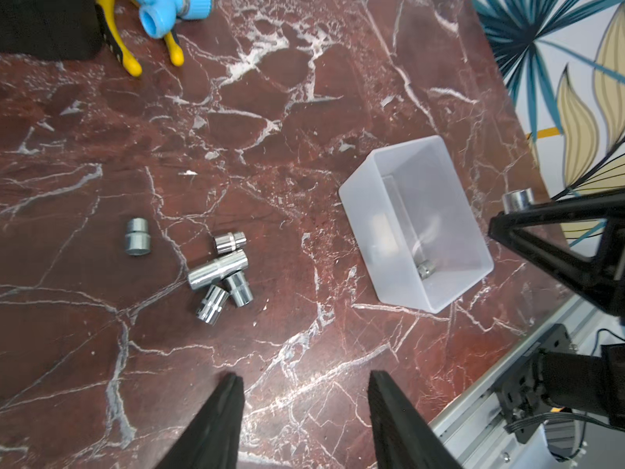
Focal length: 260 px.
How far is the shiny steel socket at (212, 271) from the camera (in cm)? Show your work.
True size ≈ 4.7 cm
Edges: (189, 282), (246, 257)
Size in pixels = sqrt((246 - 189)^2 + (282 - 257)^2) = 62 px
Depth = focal length * true size / size in pixels = 260 * 4.7 / 62 = 19.7 cm
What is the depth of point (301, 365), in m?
0.239
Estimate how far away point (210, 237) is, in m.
0.230
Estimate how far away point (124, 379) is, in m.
0.184
